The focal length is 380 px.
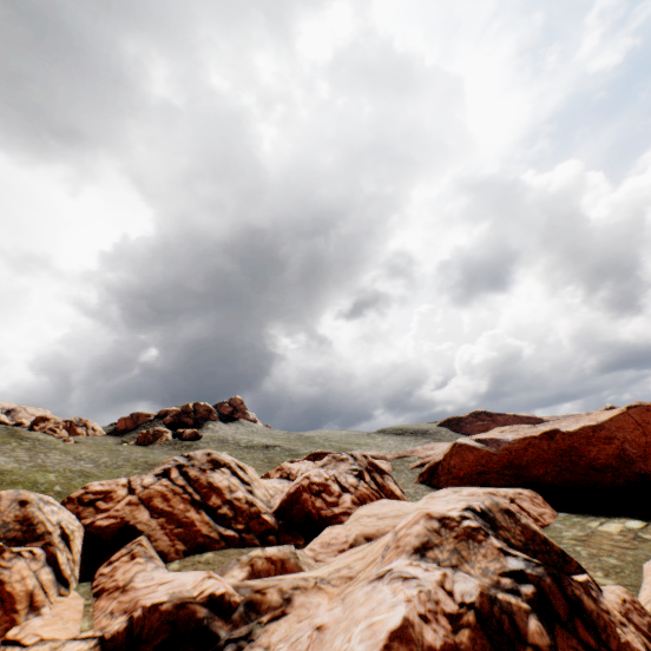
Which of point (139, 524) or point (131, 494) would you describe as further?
point (131, 494)

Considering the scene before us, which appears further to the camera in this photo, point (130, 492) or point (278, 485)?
point (278, 485)

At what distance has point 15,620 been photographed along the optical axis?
738 inches

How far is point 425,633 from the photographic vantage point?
34.8 feet

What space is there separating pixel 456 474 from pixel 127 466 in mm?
46703

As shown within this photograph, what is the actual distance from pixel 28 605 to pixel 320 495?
20.6 meters

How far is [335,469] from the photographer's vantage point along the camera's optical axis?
3855cm

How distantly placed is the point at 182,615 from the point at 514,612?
1373 cm

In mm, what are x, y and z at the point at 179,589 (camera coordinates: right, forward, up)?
(-7221, 18824, -13236)

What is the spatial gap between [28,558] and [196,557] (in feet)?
33.3

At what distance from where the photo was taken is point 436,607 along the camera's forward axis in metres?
11.8

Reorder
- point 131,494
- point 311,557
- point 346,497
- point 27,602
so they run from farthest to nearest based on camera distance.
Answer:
point 346,497, point 131,494, point 311,557, point 27,602

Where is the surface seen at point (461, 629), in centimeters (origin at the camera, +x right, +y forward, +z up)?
(417, 1138, -933)

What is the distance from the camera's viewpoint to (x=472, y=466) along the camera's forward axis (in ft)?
149

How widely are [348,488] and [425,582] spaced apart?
2361 cm

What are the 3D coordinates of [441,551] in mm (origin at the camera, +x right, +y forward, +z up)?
(4691, 15036, -9175)

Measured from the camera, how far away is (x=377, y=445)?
256 feet

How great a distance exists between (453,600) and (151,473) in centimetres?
2991

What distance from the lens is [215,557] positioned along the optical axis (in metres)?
27.1

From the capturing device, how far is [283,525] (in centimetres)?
3185

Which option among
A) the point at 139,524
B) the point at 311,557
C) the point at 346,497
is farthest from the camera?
the point at 346,497

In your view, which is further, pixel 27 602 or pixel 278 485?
pixel 278 485

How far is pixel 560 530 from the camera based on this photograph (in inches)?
1242
